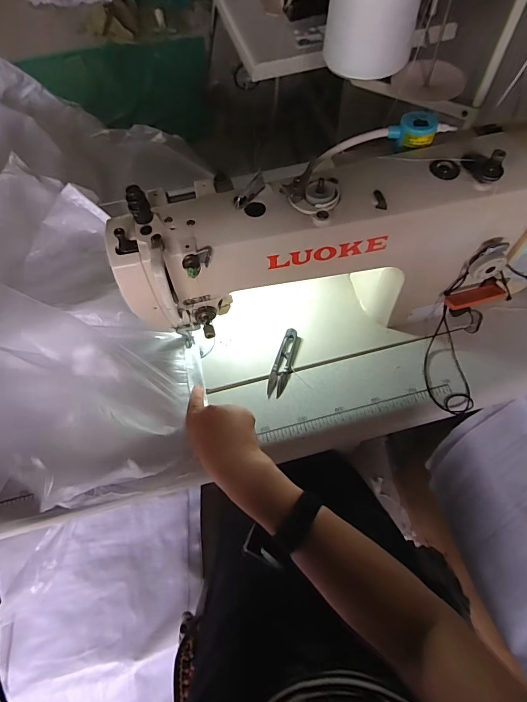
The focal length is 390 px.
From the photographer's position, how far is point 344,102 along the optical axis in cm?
128.8

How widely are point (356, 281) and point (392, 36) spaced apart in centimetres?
43.6

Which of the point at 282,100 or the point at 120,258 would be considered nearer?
the point at 120,258

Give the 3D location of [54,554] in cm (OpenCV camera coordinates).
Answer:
(-42.2, 41.0, 78.5)

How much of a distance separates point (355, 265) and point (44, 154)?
4.497 ft

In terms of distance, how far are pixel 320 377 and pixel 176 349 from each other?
0.209 metres

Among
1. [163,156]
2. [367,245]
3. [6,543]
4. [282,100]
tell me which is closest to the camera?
[367,245]

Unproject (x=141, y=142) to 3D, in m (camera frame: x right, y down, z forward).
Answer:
(-0.461, -0.793, 1.479)

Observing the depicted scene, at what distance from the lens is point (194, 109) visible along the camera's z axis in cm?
214.8

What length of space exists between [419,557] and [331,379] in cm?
37.7

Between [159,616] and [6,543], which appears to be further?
[159,616]

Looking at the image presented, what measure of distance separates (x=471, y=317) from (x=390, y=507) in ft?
2.591

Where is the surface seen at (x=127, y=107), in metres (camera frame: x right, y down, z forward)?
(-0.807, -1.438, 2.302)

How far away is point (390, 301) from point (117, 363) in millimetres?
364

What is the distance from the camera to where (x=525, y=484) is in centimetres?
66.2

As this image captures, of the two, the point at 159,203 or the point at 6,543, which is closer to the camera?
the point at 159,203

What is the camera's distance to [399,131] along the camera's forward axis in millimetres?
439

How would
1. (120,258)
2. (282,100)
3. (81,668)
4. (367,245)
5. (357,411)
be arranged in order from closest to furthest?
(120,258) → (367,245) → (357,411) → (81,668) → (282,100)

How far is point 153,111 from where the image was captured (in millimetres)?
2180

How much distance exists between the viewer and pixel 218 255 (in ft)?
1.265

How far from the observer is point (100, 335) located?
1.560ft

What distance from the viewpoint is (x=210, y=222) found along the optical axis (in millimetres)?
381

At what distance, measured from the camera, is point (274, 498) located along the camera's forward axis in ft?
1.301
